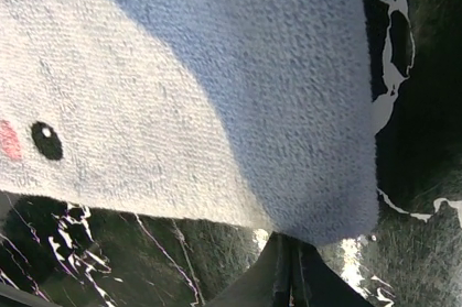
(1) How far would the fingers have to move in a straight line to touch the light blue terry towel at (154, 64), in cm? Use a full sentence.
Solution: The distance separating the light blue terry towel at (154, 64) from the fingertips is 7.2 centimeters.
